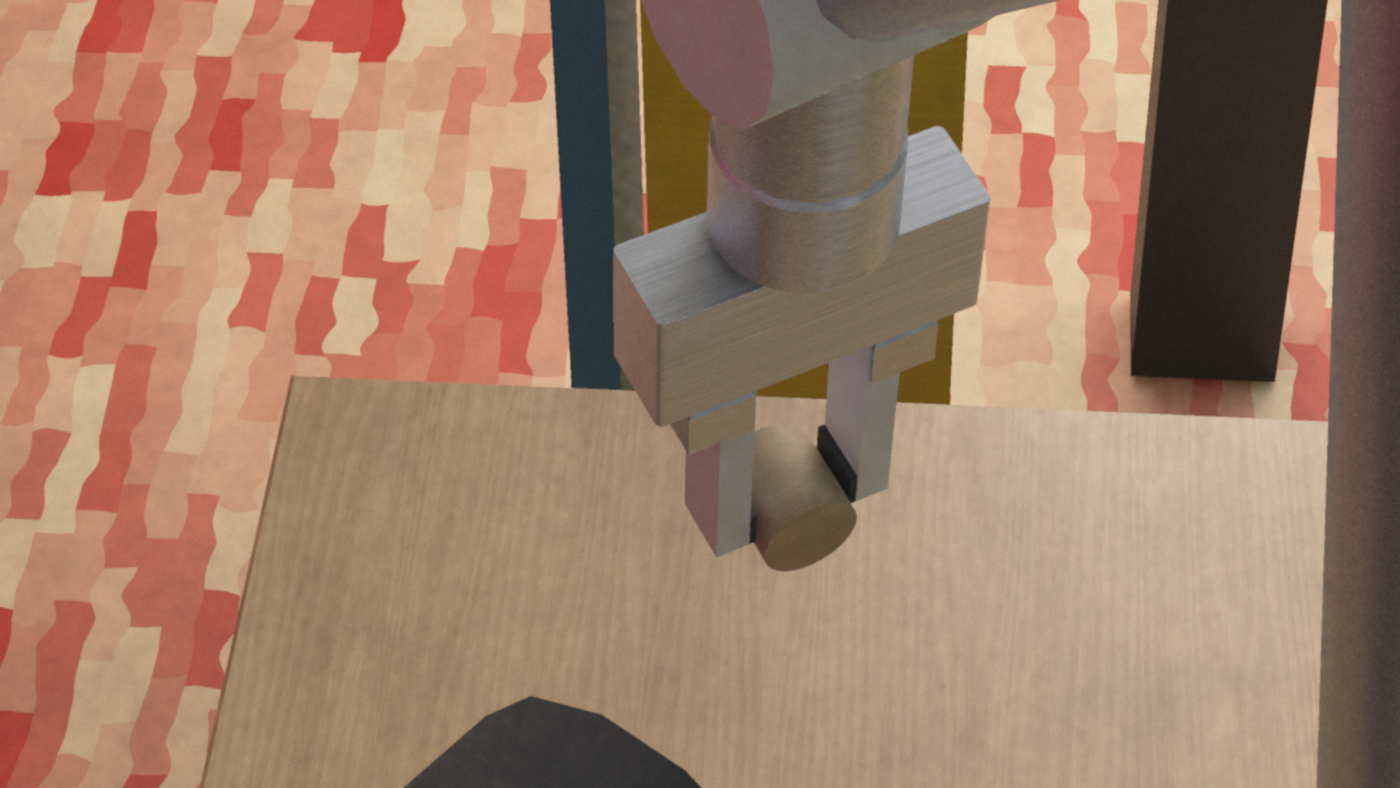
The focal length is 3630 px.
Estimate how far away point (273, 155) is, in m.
2.83
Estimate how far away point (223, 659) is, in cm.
247.0
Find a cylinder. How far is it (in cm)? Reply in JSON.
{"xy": [796, 500], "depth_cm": 110.9}
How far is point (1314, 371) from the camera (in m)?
2.65
